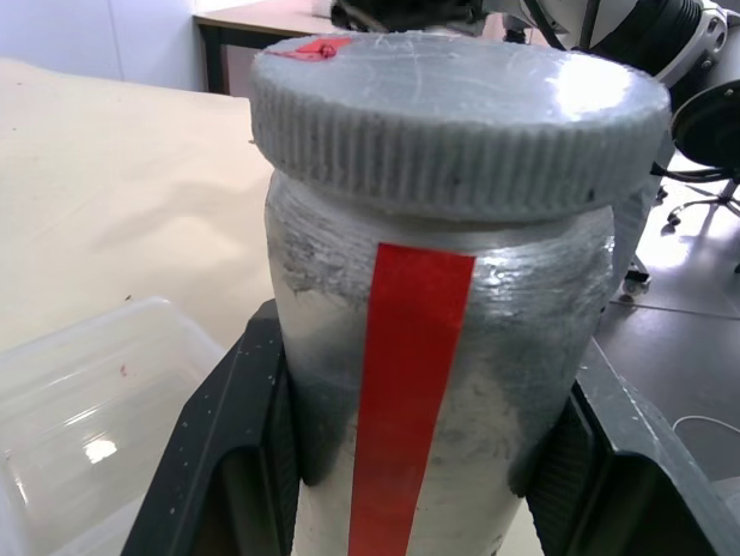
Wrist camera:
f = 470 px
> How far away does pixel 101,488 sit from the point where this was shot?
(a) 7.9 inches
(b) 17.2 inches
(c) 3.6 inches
a
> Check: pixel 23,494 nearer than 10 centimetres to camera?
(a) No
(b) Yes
a
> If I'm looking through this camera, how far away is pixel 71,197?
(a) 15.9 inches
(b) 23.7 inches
a
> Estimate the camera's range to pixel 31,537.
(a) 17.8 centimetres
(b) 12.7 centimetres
a
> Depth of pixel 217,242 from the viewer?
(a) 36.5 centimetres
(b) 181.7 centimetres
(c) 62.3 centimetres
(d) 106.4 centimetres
a
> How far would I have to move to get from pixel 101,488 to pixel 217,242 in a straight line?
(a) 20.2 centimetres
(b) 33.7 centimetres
a
